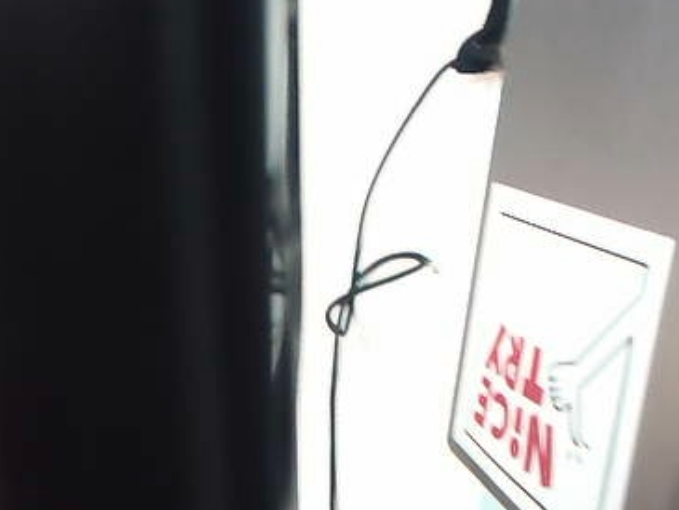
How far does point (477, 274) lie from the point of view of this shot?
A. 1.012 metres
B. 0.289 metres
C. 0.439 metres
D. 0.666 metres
B
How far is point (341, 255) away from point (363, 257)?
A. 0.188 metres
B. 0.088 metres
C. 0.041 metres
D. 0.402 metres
C
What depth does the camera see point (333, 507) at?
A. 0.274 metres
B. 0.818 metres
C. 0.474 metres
C
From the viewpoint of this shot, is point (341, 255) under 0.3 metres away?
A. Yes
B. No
B
